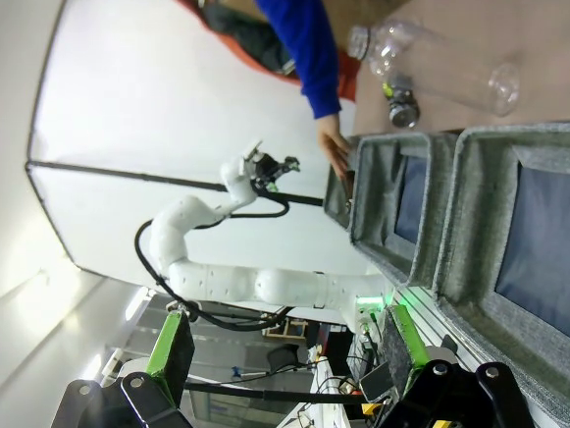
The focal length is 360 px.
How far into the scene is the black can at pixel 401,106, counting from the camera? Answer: 0.72 metres.
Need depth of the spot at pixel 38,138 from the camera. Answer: 1.41 metres.
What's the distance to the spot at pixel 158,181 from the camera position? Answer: 1.46 metres.
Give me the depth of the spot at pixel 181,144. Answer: 1.43 metres.
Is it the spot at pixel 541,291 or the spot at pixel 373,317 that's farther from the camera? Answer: The spot at pixel 373,317.
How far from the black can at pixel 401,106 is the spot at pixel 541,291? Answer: 0.51 metres.
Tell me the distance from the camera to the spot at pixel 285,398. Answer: 0.69 metres.
